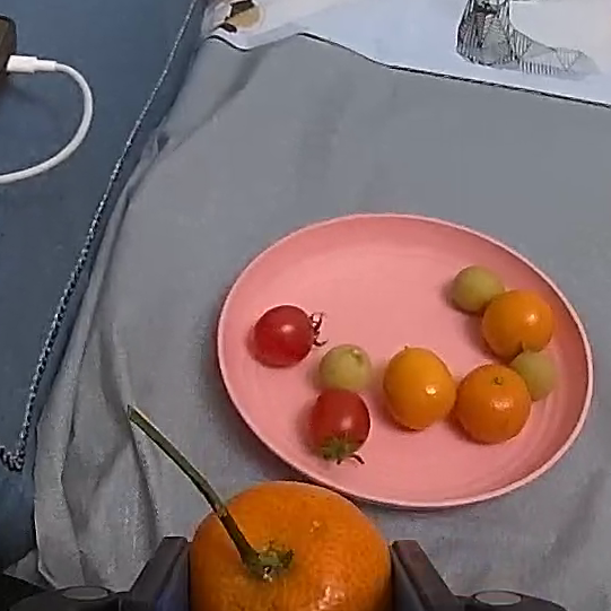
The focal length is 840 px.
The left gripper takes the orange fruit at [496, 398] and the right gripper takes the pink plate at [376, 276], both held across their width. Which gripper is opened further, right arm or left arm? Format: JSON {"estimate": "right arm"}
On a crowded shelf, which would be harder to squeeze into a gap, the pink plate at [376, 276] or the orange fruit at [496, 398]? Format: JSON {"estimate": "the pink plate"}
